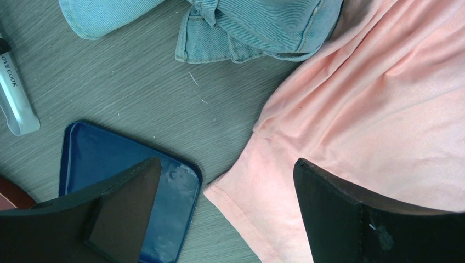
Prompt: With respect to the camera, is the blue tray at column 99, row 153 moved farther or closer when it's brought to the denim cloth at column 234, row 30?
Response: Closer

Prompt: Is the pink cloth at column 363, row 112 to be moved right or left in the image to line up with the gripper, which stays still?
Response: Left

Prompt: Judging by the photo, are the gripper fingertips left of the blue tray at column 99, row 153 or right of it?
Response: Right

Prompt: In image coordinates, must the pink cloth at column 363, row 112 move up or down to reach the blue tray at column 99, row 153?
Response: Down

